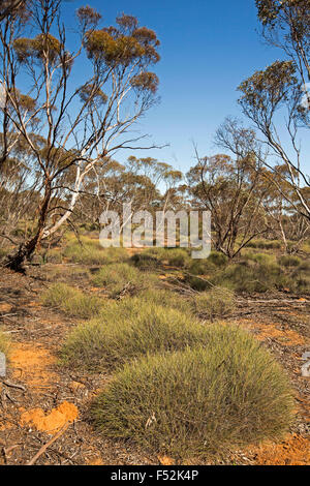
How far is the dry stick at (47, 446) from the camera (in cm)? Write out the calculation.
Endpoints: (69, 422), (28, 465)
Actual size ≈ 40.7 cm
Size in pixels = √((69 − 28)² + (465 − 422)²) = 59 px
Focal length ≈ 290 px
Distance from the camera = focal length × actual size / size in pixels = 290 × 40.7 / 59 = 200.1 cm
